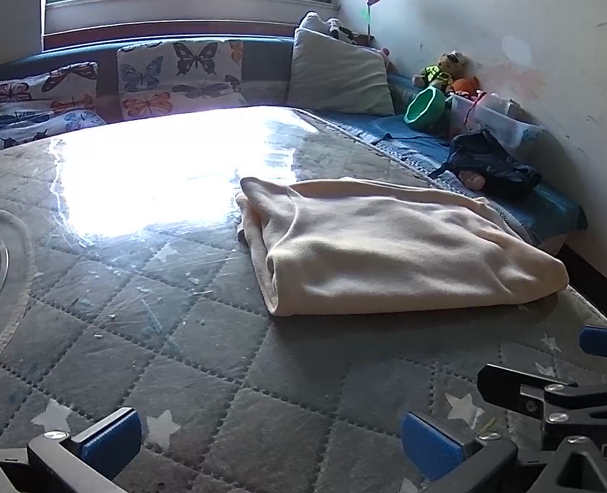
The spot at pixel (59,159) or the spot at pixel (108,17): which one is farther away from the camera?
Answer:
the spot at pixel (108,17)
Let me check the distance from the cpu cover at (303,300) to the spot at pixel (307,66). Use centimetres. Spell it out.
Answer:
can't see any cpu cover
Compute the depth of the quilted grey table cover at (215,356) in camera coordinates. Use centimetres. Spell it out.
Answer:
twenty-two centimetres
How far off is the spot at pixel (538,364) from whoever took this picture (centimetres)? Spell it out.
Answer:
twenty-five centimetres
